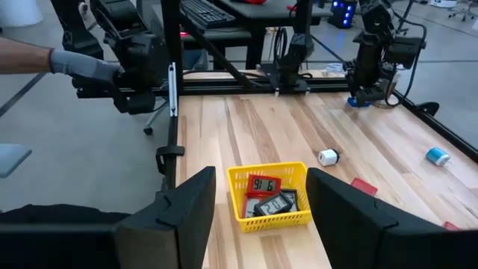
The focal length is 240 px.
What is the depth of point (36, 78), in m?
2.594
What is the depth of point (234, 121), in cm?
66.5
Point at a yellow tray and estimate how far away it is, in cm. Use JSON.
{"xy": [289, 171], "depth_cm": 47.7}
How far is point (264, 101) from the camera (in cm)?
75.8
